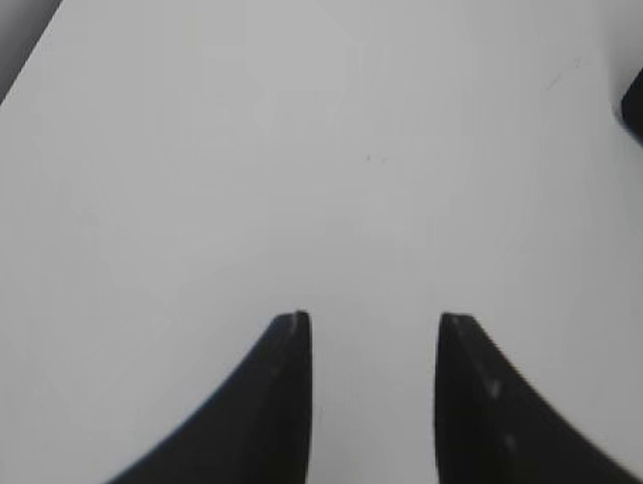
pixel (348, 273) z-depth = 41.8cm
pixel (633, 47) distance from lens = 52.6cm
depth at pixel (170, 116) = 51.1cm
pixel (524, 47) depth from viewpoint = 53.4cm
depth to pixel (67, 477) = 35.8cm
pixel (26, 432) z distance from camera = 37.3cm
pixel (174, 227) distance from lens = 44.8cm
